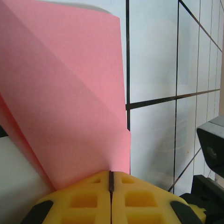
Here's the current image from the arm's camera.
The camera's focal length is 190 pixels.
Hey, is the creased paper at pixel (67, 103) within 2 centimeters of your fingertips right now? no
